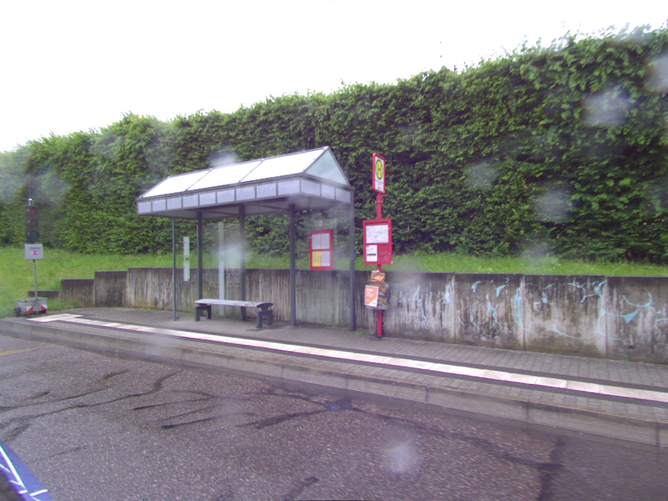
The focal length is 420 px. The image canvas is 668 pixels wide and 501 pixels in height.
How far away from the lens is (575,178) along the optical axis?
7.86 meters

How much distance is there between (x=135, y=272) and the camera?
456 inches

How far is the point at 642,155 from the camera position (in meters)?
6.98

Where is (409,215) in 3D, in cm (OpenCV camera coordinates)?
(166, -75, 915)

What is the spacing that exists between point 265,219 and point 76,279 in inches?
244

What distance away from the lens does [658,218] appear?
7.01 metres

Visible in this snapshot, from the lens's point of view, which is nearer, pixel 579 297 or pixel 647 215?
pixel 579 297

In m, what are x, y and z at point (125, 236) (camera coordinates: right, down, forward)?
(-6.97, -0.45, 13.90)

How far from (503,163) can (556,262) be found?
6.89ft

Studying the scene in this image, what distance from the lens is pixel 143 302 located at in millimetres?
11330

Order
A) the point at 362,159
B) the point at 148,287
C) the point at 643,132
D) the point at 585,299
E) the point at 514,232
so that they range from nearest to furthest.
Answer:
the point at 585,299 → the point at 643,132 → the point at 514,232 → the point at 362,159 → the point at 148,287

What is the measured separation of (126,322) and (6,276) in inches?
305

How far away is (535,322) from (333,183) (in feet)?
12.3

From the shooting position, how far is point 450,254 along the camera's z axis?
8302 millimetres

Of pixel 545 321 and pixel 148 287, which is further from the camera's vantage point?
pixel 148 287

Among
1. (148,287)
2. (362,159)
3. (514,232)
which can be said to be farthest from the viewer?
(148,287)

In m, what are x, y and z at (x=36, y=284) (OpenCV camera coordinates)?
(-9.03, 1.02, 12.69)

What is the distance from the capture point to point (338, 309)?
813 cm

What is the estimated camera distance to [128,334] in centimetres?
1332

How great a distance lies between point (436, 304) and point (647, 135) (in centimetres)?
427

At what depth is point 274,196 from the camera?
659 cm

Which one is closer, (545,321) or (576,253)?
(545,321)

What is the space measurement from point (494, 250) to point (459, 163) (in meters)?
1.84
